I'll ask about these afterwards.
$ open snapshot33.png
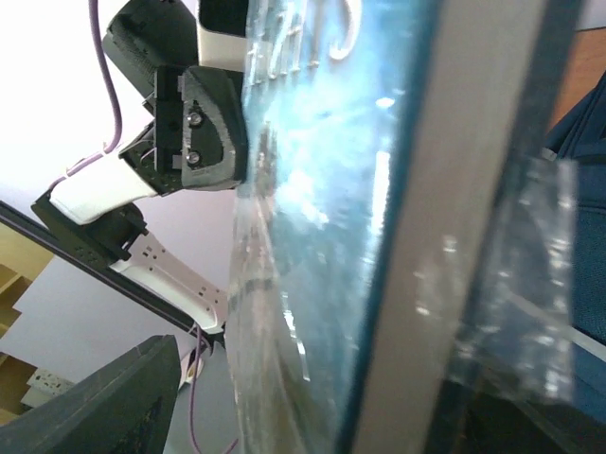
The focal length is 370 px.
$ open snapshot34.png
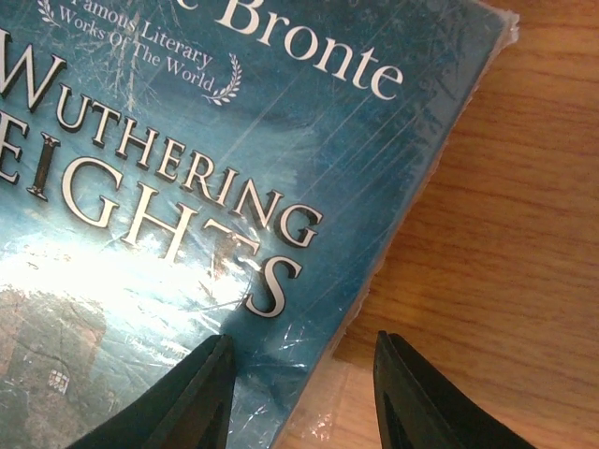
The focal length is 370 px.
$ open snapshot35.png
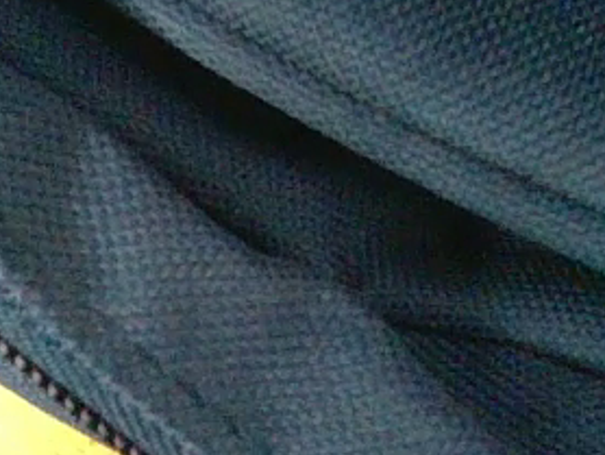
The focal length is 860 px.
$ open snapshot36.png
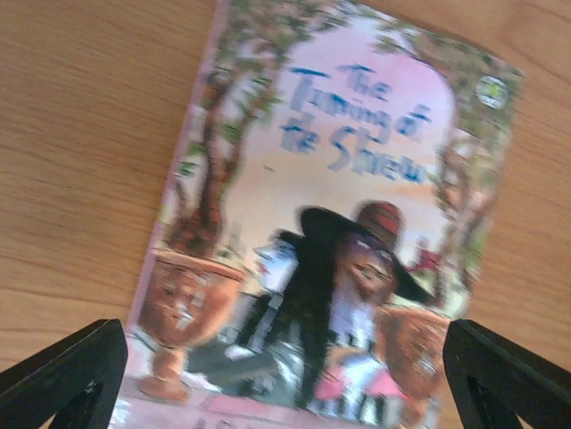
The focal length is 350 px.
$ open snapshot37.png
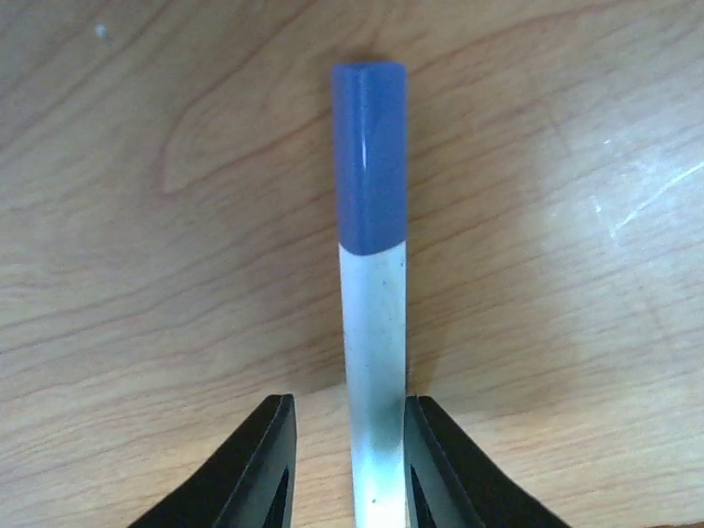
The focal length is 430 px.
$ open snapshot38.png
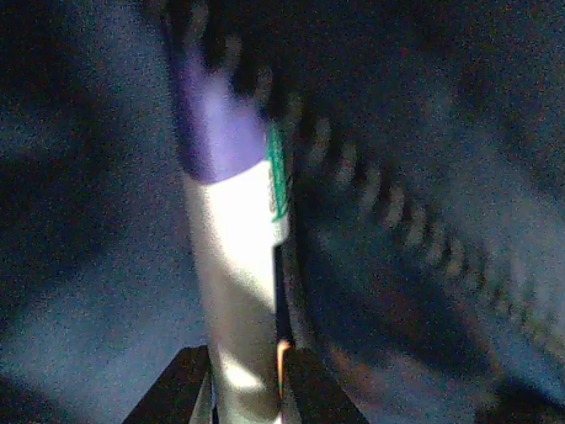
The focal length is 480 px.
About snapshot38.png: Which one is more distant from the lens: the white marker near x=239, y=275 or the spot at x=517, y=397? the spot at x=517, y=397
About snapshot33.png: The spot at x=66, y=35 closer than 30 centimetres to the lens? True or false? false
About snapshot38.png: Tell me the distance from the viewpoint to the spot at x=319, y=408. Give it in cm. roughly 6.7 centimetres
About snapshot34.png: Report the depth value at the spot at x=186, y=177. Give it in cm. roughly 9.0 centimetres
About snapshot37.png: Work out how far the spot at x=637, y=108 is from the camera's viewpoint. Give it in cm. roughly 6.9 centimetres
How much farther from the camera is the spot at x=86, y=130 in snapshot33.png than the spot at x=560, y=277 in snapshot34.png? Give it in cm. 68.8 centimetres
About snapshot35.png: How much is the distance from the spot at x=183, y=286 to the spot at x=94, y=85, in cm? roughly 1.8 centimetres
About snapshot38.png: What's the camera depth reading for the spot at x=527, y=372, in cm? roughly 9.8 centimetres
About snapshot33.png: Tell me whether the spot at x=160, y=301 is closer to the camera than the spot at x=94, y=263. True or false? false
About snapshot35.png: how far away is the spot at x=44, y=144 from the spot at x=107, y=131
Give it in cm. roughly 0.5 centimetres
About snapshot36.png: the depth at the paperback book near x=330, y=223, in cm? roughly 14.0 centimetres
